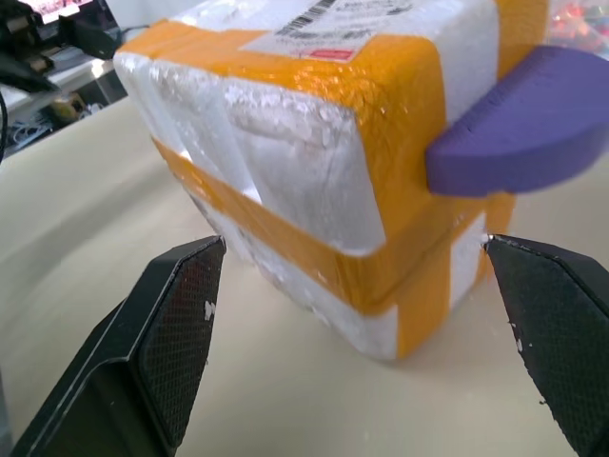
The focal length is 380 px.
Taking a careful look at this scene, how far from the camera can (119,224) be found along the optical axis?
0.443m

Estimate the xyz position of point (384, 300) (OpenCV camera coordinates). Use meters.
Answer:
(0.040, 0.034, 0.176)

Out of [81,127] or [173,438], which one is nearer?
[173,438]

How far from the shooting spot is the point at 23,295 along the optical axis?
0.399 meters

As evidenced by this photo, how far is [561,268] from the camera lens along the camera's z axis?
7.2 centimetres

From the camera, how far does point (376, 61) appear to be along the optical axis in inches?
4.18

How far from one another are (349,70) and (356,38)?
0.024 meters

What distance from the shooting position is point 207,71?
6.02 inches

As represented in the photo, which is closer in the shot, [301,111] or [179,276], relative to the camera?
[179,276]

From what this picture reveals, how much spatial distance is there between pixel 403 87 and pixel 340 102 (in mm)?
19

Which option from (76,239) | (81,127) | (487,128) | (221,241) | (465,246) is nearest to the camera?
(221,241)

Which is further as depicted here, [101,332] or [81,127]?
[81,127]

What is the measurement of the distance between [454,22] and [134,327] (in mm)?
119

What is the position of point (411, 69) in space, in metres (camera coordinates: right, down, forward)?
(0.031, -0.044, 0.105)

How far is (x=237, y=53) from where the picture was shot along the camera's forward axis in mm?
153

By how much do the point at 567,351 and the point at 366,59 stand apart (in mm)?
88

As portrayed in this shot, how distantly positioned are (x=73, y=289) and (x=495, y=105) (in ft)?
1.342

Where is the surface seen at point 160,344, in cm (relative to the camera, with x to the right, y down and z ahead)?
(-2.4, 2.0, 6.5)

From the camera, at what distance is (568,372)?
0.070m

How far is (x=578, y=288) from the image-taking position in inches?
2.65

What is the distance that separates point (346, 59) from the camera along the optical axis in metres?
0.113

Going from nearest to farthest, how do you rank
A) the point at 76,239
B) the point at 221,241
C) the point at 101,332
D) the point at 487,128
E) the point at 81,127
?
the point at 101,332 → the point at 221,241 → the point at 487,128 → the point at 76,239 → the point at 81,127

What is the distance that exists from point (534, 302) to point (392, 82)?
6.5 centimetres
